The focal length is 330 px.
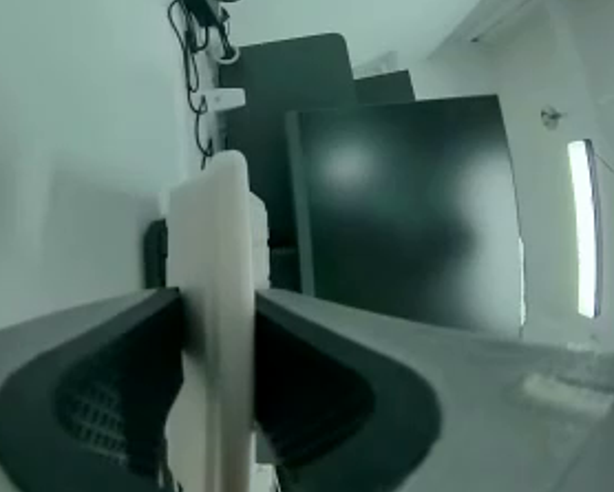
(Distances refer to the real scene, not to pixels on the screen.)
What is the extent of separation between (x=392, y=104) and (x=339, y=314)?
0.384m

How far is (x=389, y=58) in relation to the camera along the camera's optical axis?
2686 mm

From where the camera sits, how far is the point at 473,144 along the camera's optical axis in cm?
44.6

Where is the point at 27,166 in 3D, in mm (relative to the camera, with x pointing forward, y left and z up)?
(107, 117, 26)

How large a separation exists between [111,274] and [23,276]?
0.076 meters

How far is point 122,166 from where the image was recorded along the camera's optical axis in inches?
7.79

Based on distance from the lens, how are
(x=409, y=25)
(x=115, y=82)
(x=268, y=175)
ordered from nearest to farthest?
(x=115, y=82) → (x=268, y=175) → (x=409, y=25)

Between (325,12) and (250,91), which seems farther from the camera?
(325,12)

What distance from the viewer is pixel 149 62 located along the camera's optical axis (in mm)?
235

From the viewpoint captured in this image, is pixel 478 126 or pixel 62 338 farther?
pixel 478 126

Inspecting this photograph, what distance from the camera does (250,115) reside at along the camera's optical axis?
1.735 feet

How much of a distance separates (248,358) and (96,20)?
0.680 feet

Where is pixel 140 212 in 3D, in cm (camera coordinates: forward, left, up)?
(22.8, 12.1, 1.9)

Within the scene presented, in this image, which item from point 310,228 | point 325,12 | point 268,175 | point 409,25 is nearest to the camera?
point 310,228

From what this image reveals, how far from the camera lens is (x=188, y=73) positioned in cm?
35.3

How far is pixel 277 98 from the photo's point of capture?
0.524 m

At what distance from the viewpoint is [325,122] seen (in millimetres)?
401

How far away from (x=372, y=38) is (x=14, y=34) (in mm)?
2561

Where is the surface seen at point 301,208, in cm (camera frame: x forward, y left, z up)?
(40.5, 0.6, 4.3)

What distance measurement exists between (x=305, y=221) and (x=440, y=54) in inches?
128.74

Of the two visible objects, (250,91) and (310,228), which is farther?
(250,91)

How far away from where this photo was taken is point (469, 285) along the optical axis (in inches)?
18.34

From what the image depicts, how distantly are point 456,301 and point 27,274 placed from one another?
1.537 feet
